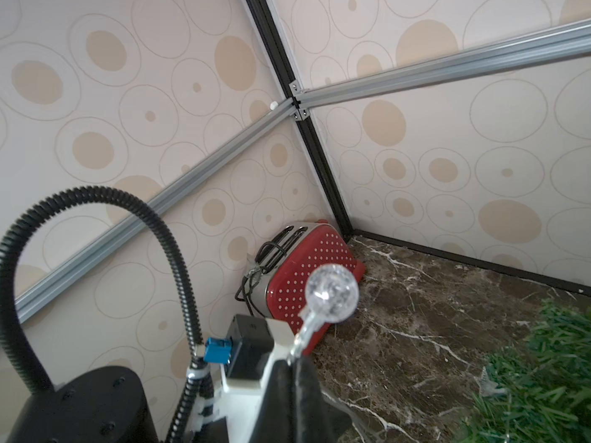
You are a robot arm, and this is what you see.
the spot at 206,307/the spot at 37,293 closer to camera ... the spot at 37,293
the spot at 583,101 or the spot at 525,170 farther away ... the spot at 525,170
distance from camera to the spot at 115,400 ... 170mm
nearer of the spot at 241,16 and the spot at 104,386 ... the spot at 104,386
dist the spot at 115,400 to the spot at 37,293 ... 399mm
